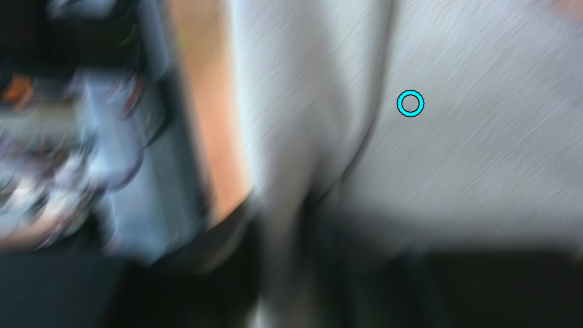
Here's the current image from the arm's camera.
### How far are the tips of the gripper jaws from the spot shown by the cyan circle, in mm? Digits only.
73

